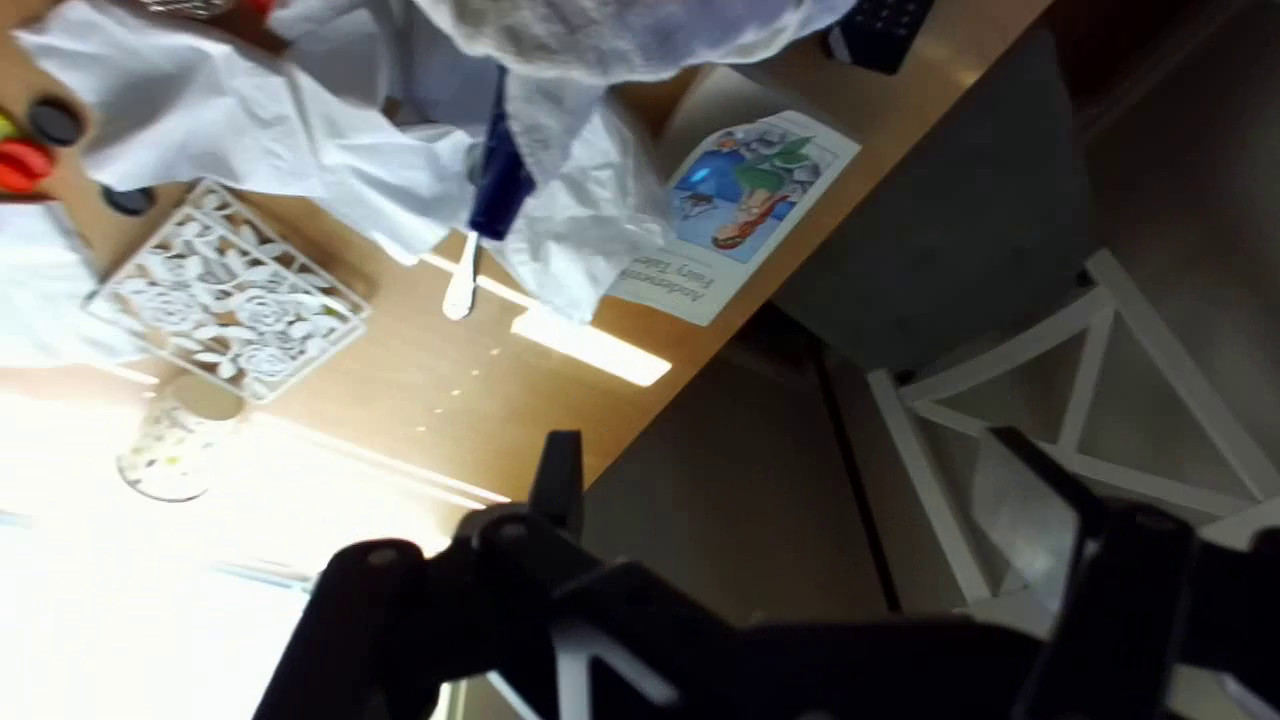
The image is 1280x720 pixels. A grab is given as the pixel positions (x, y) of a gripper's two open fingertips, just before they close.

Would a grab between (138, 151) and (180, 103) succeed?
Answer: No

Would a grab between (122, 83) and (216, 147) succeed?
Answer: Yes

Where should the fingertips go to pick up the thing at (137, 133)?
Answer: [[117, 96], [198, 157]]

